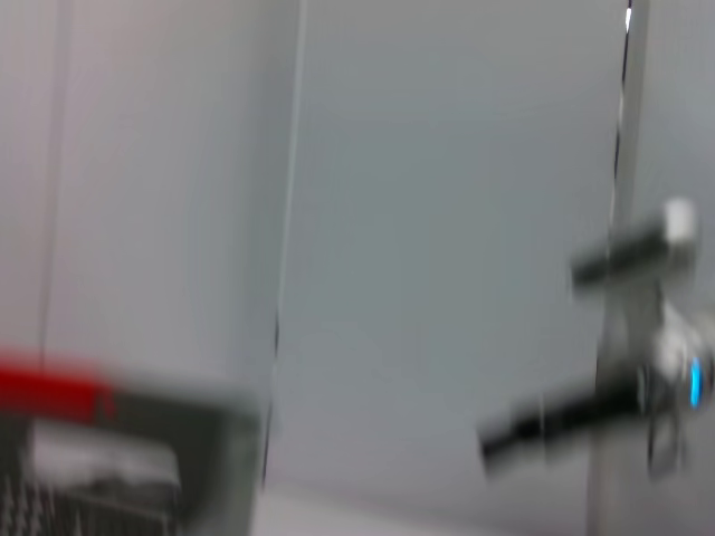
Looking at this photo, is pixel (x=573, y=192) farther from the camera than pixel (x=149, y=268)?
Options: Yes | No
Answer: Yes
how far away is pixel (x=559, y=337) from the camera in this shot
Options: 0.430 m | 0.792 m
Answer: 0.792 m
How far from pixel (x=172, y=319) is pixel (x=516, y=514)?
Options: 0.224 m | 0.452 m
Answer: 0.452 m
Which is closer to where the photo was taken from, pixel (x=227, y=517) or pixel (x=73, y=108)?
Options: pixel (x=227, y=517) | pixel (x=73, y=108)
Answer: pixel (x=227, y=517)
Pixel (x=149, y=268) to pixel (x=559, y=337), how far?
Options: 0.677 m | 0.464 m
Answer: 0.464 m
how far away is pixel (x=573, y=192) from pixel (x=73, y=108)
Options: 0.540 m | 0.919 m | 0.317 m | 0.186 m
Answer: 0.540 m
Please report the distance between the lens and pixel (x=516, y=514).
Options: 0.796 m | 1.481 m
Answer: 0.796 m
